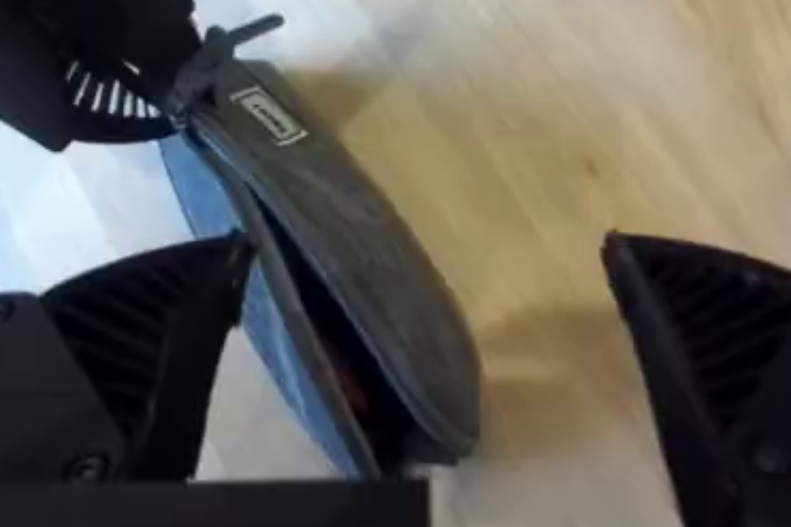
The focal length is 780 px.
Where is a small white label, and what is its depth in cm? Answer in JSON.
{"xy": [252, 99], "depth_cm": 36.5}
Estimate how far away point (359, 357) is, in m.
0.324
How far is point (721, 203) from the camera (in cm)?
38.4
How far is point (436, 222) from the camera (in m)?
0.403
